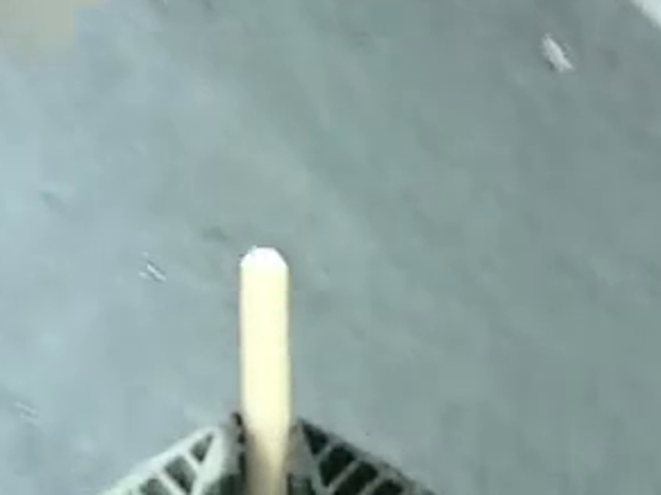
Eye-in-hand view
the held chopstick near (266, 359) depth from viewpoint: 13 cm
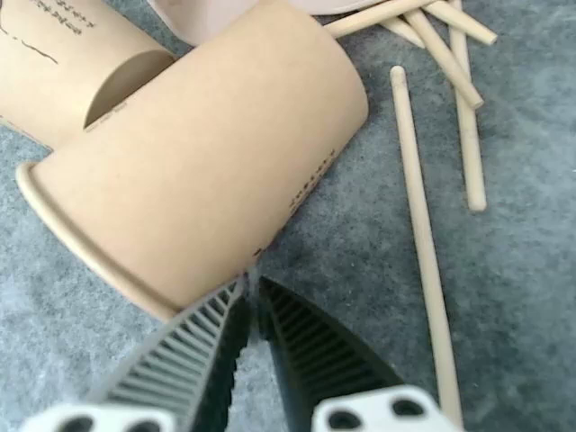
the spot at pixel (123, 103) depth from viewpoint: 12 cm
